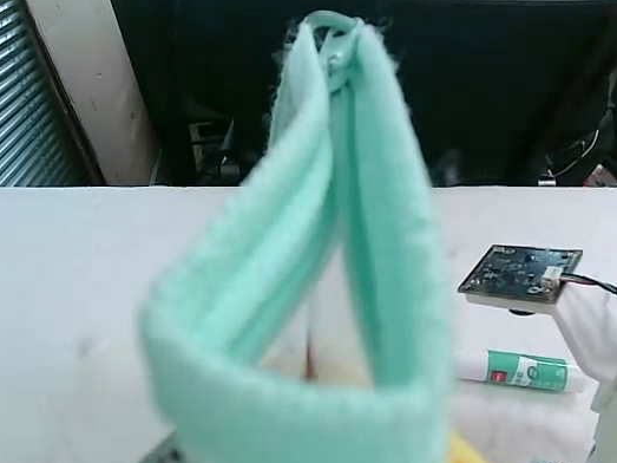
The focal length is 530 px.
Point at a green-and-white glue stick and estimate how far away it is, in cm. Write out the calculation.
Location: (496, 367)
Endpoints: (519, 385), (523, 355)
Size in the image = √((523 − 519)² + (385 − 355)²) = 30 px
Real size ≈ 1.9 cm
Distance from the camera = focal length × real size ÷ size in the image = 530 × 1.9 ÷ 30 = 33.6 cm
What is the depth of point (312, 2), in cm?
47.5
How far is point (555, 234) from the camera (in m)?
0.469
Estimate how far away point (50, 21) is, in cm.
109.3
